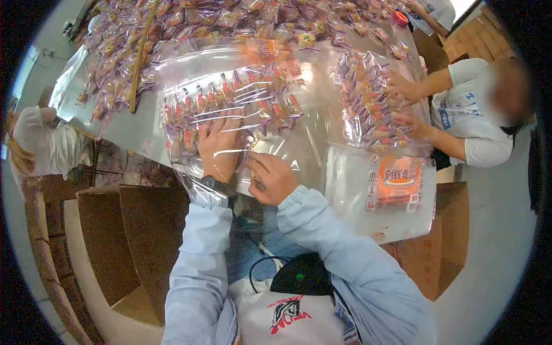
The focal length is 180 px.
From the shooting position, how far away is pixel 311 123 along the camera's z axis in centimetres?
44.5

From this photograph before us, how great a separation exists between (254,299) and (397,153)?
52.5 centimetres

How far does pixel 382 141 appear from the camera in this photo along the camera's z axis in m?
0.384

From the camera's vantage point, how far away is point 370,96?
40.9cm

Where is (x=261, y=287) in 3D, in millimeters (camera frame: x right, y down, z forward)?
(-28, 291, 370)

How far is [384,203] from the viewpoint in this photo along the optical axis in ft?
1.348

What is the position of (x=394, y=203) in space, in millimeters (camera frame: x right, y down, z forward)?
(353, 94, 414)

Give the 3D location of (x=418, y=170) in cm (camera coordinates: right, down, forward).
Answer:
(45.6, -0.2, 41.3)

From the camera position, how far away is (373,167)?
1.338 ft

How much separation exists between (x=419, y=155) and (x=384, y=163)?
0.155m

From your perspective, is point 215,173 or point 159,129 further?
point 159,129

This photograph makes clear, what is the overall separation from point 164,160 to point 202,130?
163 millimetres

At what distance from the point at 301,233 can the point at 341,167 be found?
18.6cm

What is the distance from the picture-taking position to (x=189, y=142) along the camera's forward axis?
1.209ft

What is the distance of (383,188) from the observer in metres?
0.412

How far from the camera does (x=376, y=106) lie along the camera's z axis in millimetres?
403

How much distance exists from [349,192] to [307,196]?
0.399 ft

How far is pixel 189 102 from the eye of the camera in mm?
369

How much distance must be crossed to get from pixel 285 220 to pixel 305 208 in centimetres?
5.7
